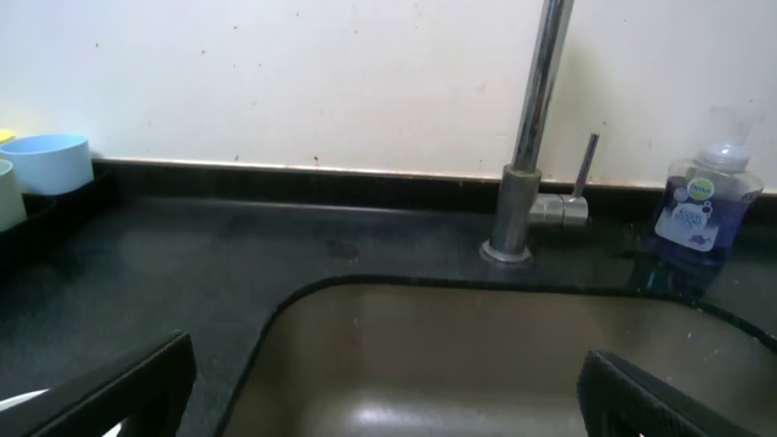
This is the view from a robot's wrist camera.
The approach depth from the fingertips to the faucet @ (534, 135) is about 28.1cm.
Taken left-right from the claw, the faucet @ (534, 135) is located 11.3cm right.
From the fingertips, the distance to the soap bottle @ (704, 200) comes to 42.9cm.
